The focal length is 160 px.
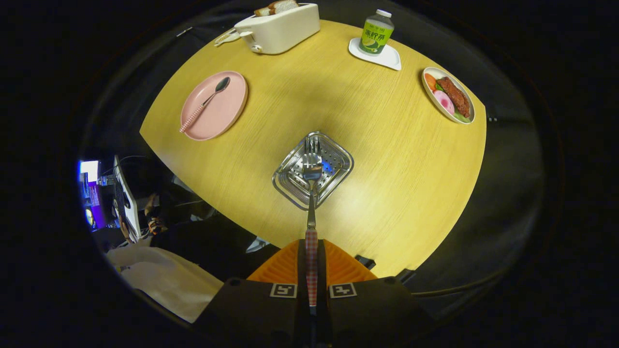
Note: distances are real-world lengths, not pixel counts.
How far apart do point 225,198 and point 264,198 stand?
0.323 ft

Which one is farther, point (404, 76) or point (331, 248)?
point (404, 76)

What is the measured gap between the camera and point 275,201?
30.0cm

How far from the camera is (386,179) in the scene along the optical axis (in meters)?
0.281

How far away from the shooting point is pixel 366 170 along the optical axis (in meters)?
0.282

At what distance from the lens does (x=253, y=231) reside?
0.312m

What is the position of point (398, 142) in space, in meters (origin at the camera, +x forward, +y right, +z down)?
(0.274, 0.167, -0.086)

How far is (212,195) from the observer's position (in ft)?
1.025

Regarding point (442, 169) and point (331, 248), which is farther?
point (442, 169)

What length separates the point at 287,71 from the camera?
0.906 feet

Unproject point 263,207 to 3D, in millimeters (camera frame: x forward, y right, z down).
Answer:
(303, -101, 61)

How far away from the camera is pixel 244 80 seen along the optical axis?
25.7cm

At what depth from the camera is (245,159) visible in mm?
296

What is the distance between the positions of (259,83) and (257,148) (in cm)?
18.0

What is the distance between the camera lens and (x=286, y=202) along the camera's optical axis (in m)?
0.298

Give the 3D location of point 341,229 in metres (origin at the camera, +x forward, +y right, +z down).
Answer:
(0.294, 0.055, 0.109)

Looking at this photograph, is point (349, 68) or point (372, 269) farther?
point (372, 269)

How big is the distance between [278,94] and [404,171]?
12.32 inches

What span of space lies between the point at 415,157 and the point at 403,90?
183mm

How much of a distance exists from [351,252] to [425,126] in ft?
1.168

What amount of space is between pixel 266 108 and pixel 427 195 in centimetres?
39.9
